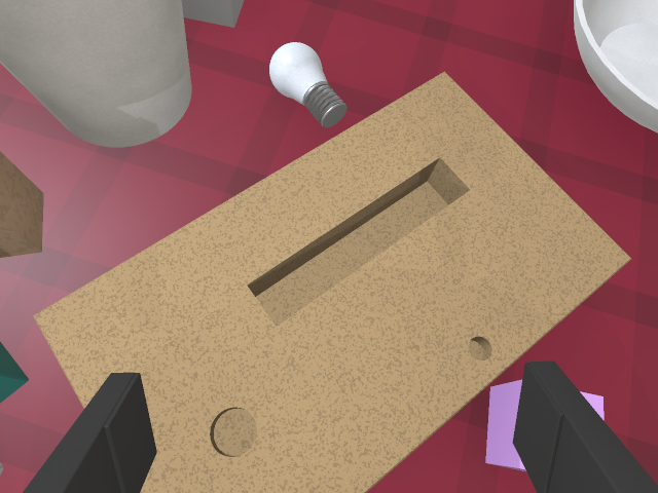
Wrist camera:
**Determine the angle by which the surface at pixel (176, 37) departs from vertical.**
About 7 degrees

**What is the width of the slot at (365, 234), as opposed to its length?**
About 0.7 inches

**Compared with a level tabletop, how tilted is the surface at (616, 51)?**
About 0 degrees

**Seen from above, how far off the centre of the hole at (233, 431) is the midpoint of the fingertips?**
About 1.1 inches

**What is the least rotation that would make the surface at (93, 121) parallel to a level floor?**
About 83 degrees

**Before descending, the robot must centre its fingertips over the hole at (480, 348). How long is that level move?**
About 2.1 inches

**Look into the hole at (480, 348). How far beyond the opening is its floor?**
About 0.3 inches

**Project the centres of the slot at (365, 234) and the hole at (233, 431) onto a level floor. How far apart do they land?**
About 3.0 inches

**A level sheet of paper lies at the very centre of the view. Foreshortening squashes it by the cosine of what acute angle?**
About 22 degrees

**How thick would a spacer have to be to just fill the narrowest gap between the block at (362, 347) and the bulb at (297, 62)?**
About 0.6 inches

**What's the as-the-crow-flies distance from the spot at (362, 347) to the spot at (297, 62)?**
About 4.8 inches

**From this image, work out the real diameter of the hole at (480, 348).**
About 0.3 inches

